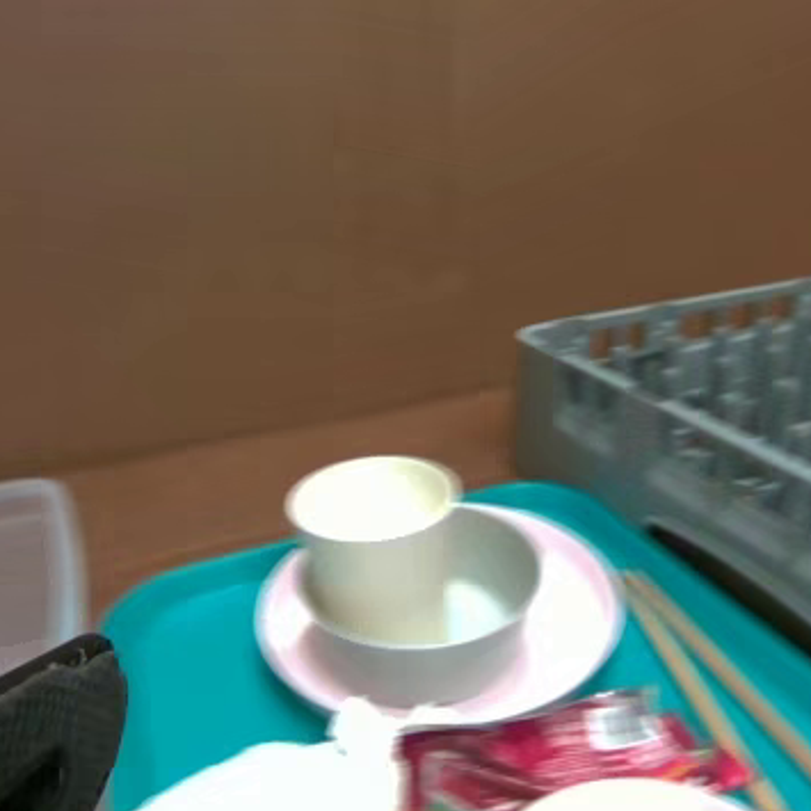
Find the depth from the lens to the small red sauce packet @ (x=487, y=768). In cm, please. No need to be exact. 28 cm
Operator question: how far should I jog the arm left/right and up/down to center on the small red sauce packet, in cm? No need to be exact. 0 cm right; 17 cm down
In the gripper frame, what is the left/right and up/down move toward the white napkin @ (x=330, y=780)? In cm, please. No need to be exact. 6 cm left; 17 cm down
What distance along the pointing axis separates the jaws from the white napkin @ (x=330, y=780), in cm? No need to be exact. 11 cm
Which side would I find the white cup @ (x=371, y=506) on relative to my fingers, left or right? left
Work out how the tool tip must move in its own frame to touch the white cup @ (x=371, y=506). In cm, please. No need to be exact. 5 cm left; 12 cm down; 22 cm forward
